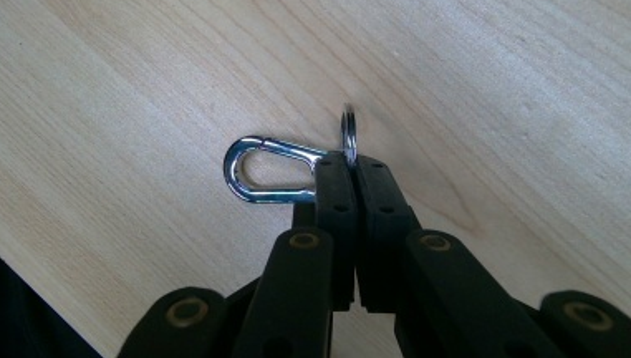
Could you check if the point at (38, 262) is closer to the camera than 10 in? yep
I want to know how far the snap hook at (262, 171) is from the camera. ~5.0 in
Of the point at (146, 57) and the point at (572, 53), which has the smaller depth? the point at (572, 53)
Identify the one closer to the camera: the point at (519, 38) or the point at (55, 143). the point at (519, 38)
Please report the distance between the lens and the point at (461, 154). ~4.5 in
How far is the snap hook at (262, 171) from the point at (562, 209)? ~3.9 in
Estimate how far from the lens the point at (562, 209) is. ~4.4 in
